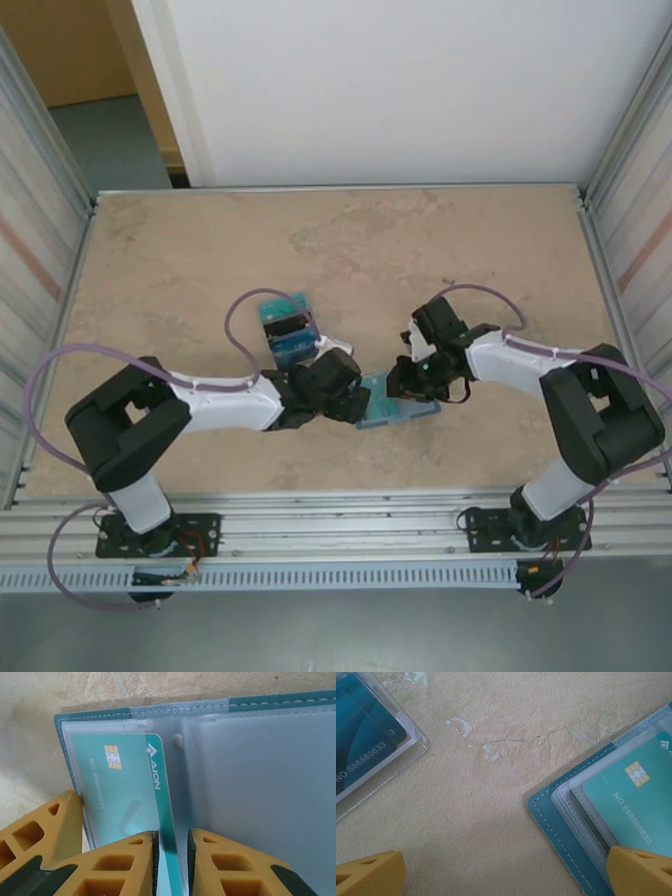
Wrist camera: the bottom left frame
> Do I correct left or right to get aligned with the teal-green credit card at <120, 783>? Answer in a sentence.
From the hand's current position, the teal-green credit card at <120, 783> is to the left.
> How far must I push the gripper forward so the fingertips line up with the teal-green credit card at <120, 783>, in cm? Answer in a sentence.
Only counting the approach direction, the teal-green credit card at <120, 783> is forward of the fingertip plane by 1.7 centimeters.
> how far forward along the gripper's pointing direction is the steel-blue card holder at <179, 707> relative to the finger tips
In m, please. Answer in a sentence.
The fingertips would come level with the steel-blue card holder at <179, 707> after a forward move of 0.016 meters.
